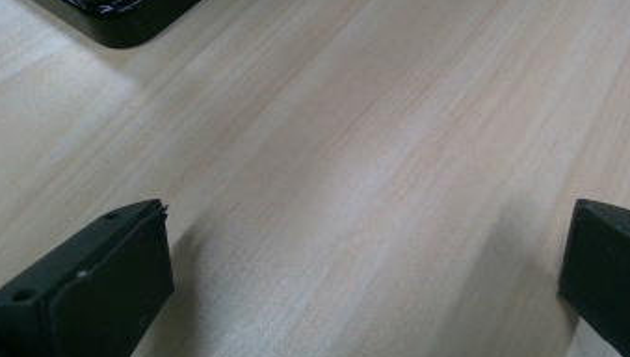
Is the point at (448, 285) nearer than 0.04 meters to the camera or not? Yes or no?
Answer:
No.
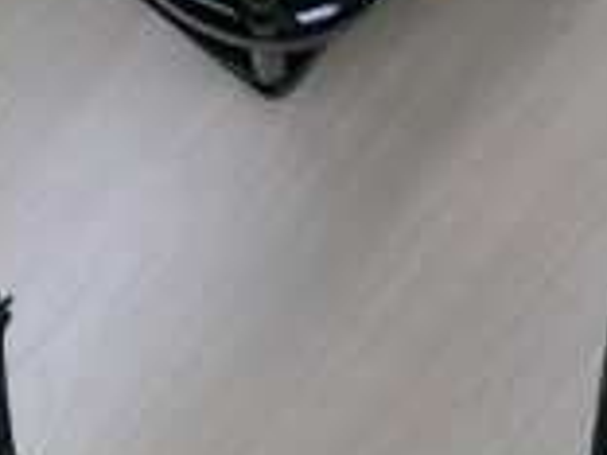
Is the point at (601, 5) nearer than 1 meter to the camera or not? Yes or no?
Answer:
Yes.
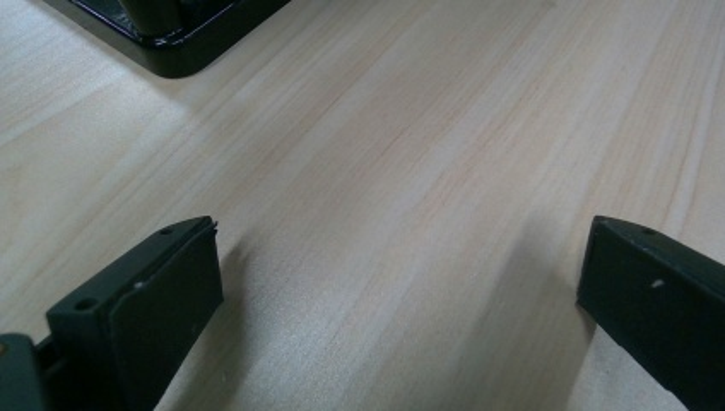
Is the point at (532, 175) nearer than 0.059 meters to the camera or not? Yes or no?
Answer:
No.
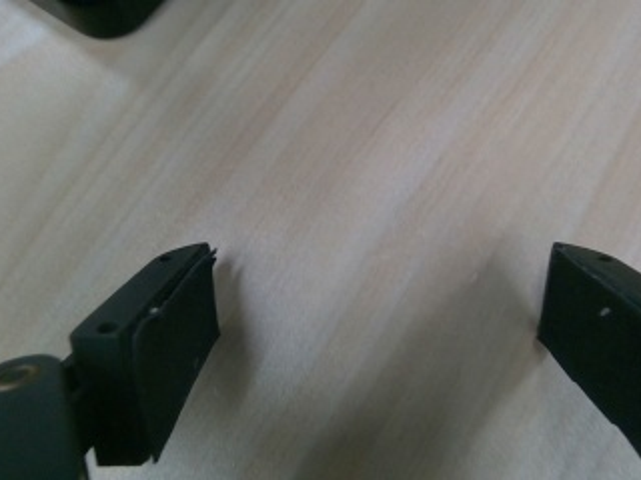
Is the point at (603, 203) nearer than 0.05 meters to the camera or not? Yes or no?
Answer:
No.
